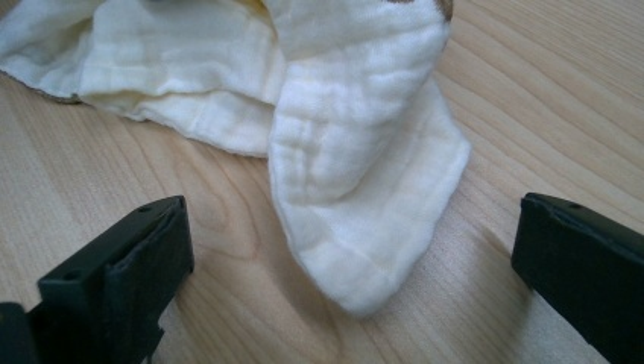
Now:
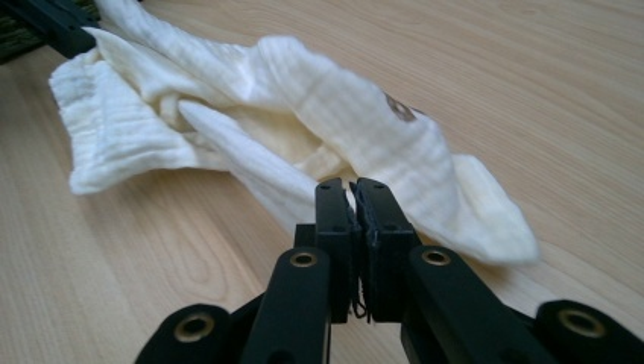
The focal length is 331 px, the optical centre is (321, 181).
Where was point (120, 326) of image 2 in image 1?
hidden
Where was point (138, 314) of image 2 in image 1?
hidden
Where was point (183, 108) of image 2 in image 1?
out of view
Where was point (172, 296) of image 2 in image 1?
hidden
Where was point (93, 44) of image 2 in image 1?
out of view
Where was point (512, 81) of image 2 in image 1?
out of view
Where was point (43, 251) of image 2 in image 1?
out of view
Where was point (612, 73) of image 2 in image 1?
out of view
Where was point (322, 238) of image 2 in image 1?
on the gripper
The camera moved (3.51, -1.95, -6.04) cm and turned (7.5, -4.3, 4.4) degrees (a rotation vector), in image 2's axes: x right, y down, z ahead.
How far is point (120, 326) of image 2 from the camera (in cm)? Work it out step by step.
Match in image 1: hidden, so can't triangulate
Depth by eye ≈ 15.1 cm
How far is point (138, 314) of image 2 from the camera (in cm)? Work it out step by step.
Match in image 1: hidden, so can't triangulate
Depth by eye ≈ 15.3 cm
